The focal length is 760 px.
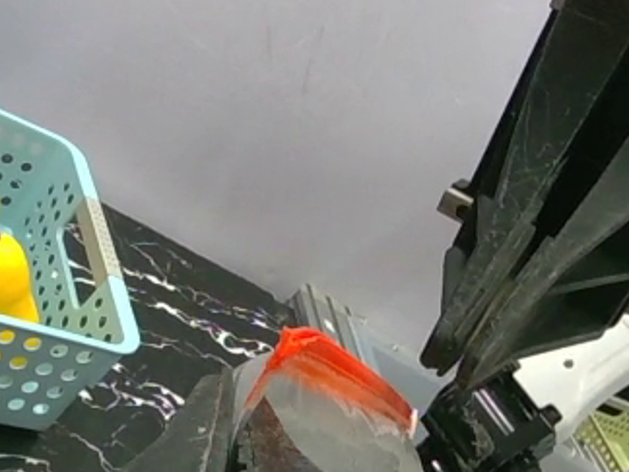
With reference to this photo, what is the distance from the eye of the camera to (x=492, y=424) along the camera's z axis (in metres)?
0.547

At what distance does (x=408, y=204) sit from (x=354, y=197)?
6.0 centimetres

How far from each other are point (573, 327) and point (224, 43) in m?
0.506

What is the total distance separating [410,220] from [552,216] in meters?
0.581

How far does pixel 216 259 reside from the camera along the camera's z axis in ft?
2.614

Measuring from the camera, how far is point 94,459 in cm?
43.1

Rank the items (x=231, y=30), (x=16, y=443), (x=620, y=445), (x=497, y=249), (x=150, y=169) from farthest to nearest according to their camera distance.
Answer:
1. (x=620, y=445)
2. (x=150, y=169)
3. (x=231, y=30)
4. (x=16, y=443)
5. (x=497, y=249)

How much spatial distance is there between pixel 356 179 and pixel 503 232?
22.15 inches

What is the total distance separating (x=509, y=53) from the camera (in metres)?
0.737

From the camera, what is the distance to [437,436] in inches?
22.51

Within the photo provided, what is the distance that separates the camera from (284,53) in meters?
0.696

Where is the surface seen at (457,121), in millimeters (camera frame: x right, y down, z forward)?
(136, -109, 765)

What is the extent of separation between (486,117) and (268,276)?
271 millimetres

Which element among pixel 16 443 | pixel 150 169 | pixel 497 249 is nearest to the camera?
pixel 497 249

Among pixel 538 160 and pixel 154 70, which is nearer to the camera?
pixel 538 160

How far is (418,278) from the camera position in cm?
85.8

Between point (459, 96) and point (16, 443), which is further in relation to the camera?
point (459, 96)

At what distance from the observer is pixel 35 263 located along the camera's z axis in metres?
0.498

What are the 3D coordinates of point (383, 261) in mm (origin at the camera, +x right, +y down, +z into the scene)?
(73, 28, 838)

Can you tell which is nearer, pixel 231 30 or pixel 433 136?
pixel 231 30

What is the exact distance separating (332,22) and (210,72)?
0.116 metres

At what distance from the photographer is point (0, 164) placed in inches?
20.12

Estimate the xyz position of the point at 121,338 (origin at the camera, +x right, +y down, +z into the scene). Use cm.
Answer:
(-10.3, 5.5, 39.5)
